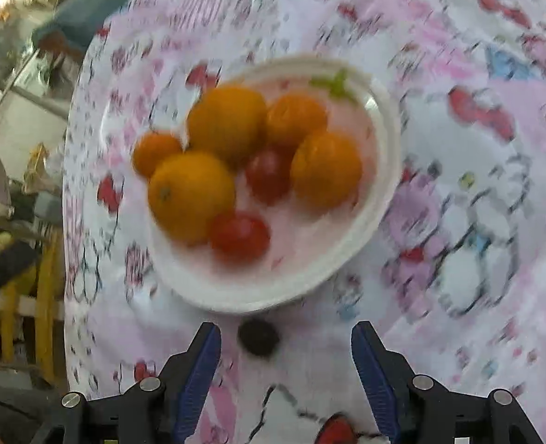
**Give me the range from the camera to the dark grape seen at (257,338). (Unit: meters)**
0.148 metres

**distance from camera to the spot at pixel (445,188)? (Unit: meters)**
0.133 metres

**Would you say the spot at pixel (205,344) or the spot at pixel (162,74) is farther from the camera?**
The spot at pixel (162,74)

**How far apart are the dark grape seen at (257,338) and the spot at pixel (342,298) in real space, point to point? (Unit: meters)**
0.051 metres

